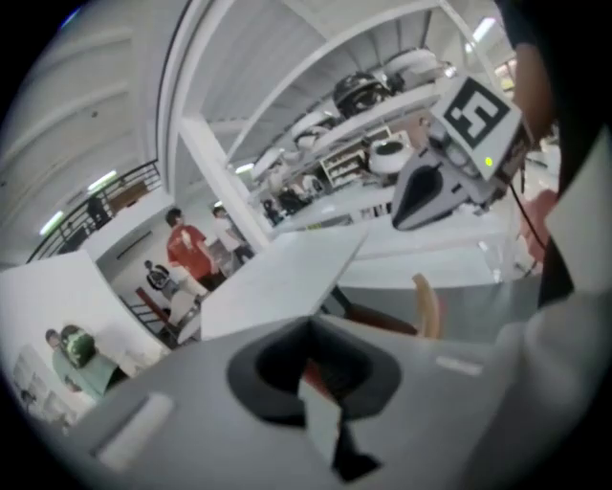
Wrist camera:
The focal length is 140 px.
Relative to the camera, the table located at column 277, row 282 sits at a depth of 497 millimetres.
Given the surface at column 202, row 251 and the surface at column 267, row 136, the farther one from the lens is the surface at column 202, row 251.
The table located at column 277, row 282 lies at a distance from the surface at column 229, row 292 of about 338 millimetres.
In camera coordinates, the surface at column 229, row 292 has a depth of 649 millimetres.
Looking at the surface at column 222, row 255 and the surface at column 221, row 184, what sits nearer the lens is the surface at column 221, row 184.
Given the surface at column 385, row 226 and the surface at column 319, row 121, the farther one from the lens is the surface at column 385, row 226.
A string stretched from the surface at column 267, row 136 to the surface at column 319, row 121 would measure 682 millimetres.
